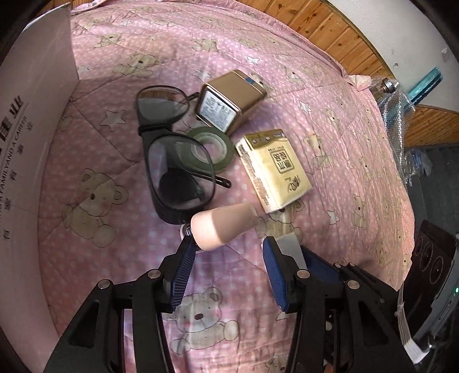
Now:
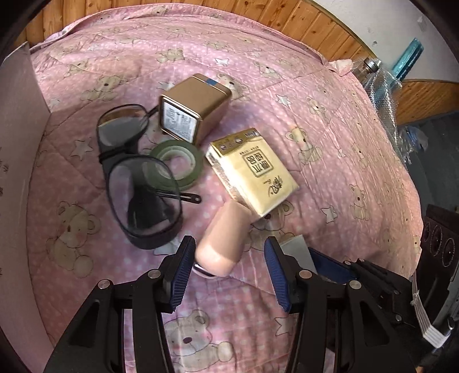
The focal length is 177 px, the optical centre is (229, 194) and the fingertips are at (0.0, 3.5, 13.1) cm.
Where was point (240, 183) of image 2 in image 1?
[265, 176]
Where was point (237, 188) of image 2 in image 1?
[262, 180]
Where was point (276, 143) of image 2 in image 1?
[295, 146]
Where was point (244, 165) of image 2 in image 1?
[270, 161]
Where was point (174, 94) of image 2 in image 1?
[218, 85]
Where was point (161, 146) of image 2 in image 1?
[196, 130]
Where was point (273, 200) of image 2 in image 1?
[290, 196]
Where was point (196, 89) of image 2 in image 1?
[238, 85]
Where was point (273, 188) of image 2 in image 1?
[292, 185]
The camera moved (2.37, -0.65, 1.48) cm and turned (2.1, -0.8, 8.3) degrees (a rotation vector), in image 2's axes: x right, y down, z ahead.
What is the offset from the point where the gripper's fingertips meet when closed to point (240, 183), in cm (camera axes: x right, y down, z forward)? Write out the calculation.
In image 1: (265, 176)
Lens distortion: small
Without the rotation = (265, 176) rotated by (-2.1, 0.8, -8.3) degrees = (265, 177)
Parallax in x = 265 − 240 = 25 px
Pixels from centre = 265 − 229 = 36 px
Depth = (focal length × move right − pixels from centre × move ahead) ÷ parallax = (177 × 2.37 − 36 × 1.48) ÷ 25 = (419.49 − 53.28) ÷ 25 = 366.21 ÷ 25 = 14.6 cm
Right of the camera = (x − centre x) × depth ÷ focal length = (240 − 229) × 14.6 ÷ 177 = 0.9 cm
Down from the camera = (y − centre y) × depth ÷ focal length = (183 − 194) × 14.6 ÷ 177 = -0.9 cm
Offset = (right, down, depth) − fingertips = (0.9, -0.9, 14.6) − (0.0, 3.5, 13.1) = (0.9, -4.4, 1.5) cm
Between the fingers? no
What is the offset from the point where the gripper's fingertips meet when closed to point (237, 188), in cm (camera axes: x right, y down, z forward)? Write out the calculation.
In image 1: (262, 180)
Lens distortion: small
Without the rotation = (262, 180) rotated by (-2.1, 0.8, -8.3) degrees = (263, 182)
Parallax in x = 263 − 237 = 26 px
Pixels from centre = 263 − 229 = 34 px
Depth = (focal length × move right − pixels from centre × move ahead) ÷ parallax = (177 × 2.37 − 34 × 1.48) ÷ 26 = (419.49 − 50.32) ÷ 26 = 369.17 ÷ 26 = 14.2 cm
Right of the camera = (x − centre x) × depth ÷ focal length = (237 − 229) × 14.2 ÷ 177 = 0.6 cm
Down from the camera = (y − centre y) × depth ÷ focal length = (188 − 194) × 14.2 ÷ 177 = -0.5 cm
Offset = (right, down, depth) − fingertips = (0.6, -0.5, 14.2) − (0.0, 3.5, 13.1) = (0.6, -4.0, 1.1) cm
Between the fingers? no
